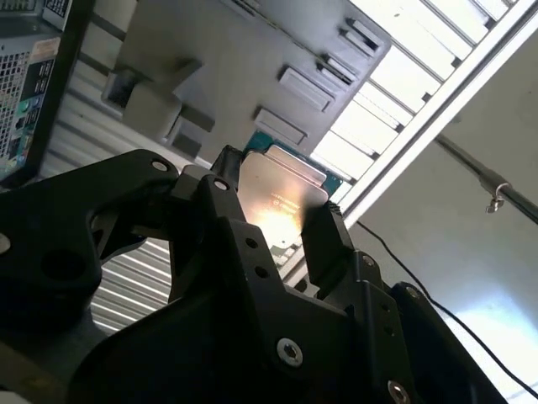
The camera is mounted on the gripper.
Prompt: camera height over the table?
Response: The camera is at 352 millimeters.

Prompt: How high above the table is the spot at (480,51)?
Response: Its height is 0 millimeters.

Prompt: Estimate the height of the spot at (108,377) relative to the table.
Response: It's 322 millimeters up.

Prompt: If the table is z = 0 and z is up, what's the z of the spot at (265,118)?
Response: Its height is 17 millimeters.

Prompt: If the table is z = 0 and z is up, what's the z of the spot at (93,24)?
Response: Its height is 0 millimeters.

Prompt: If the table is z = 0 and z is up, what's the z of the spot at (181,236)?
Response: It's 268 millimeters up.

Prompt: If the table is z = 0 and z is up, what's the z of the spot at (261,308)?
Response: It's 306 millimeters up.

